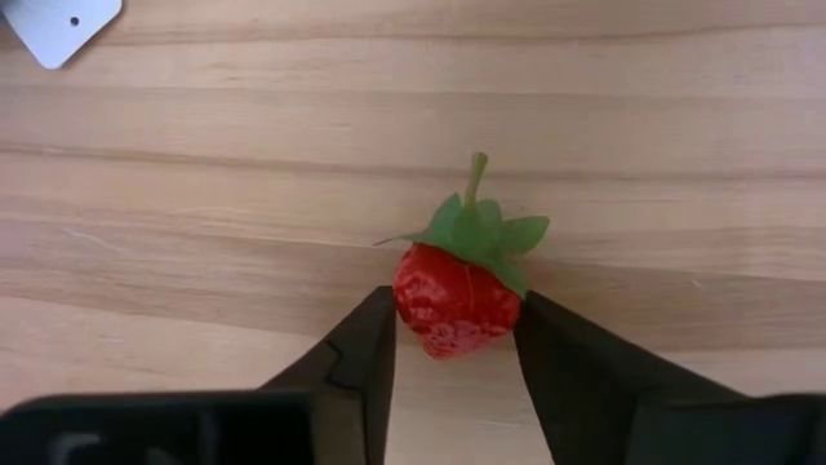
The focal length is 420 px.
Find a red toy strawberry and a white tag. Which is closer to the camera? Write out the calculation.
Red toy strawberry: at (454, 297), depth ≈ 9.4 cm
White tag: at (58, 20), depth ≈ 14.1 cm
Comparison: 9.4 < 14.1
Answer: red toy strawberry
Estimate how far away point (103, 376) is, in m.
0.140
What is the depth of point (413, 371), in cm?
12.4
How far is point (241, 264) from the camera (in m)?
0.133
